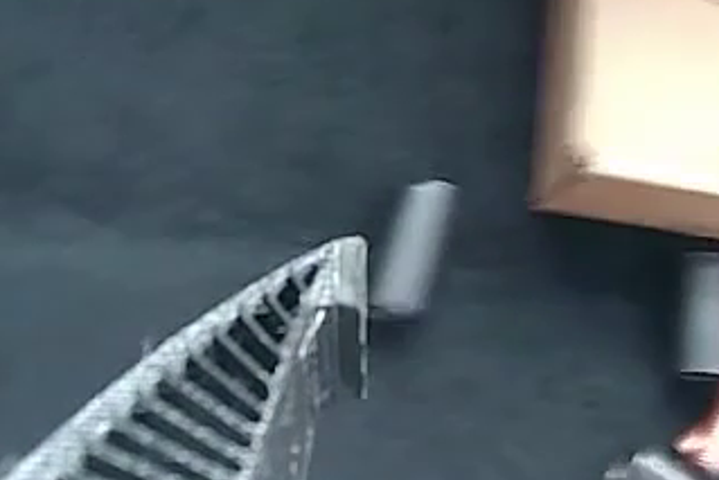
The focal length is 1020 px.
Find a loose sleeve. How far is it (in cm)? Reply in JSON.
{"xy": [413, 244], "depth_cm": 27.0}
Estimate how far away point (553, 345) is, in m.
0.278
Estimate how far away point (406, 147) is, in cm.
28.9
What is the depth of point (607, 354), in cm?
28.1
